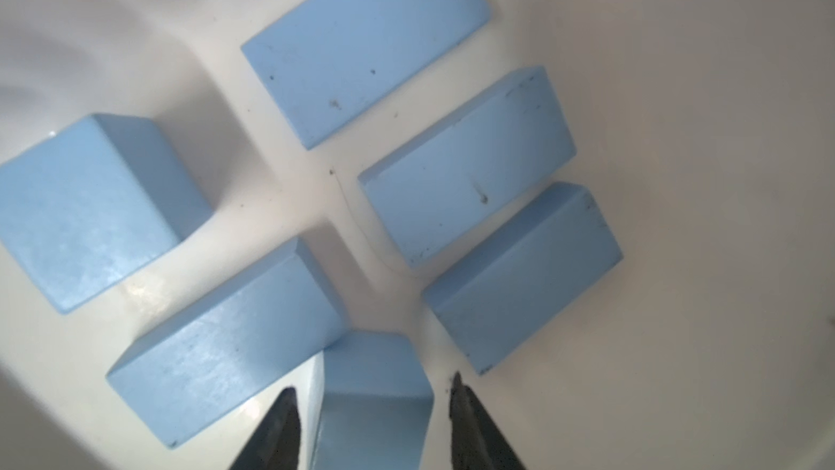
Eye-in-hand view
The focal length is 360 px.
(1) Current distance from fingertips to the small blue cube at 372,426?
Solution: 7 millimetres
